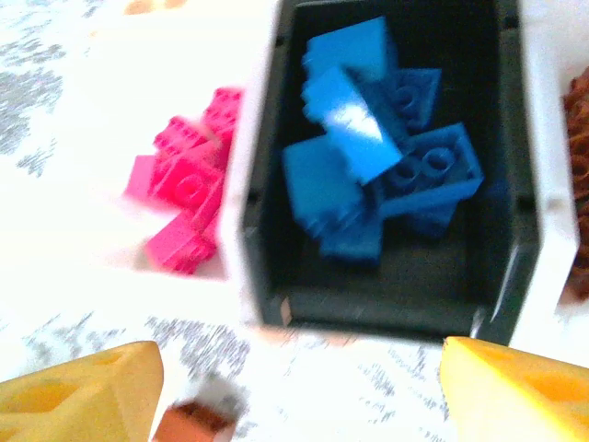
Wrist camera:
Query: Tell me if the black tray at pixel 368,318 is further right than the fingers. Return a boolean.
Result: true
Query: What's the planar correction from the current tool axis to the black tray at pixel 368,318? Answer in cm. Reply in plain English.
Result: Move 3.4cm right and 4.5cm down.
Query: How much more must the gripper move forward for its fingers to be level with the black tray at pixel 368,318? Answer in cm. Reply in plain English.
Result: About 6.8cm.
